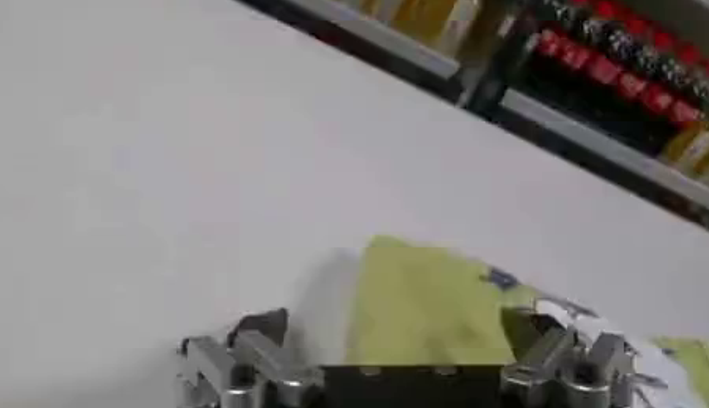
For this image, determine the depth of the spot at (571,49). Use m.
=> 1.075
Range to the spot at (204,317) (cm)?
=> 21.9
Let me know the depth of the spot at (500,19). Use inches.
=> 38.3
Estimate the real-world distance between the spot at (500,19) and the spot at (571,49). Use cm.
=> 20.8
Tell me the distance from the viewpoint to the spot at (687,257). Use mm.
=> 556
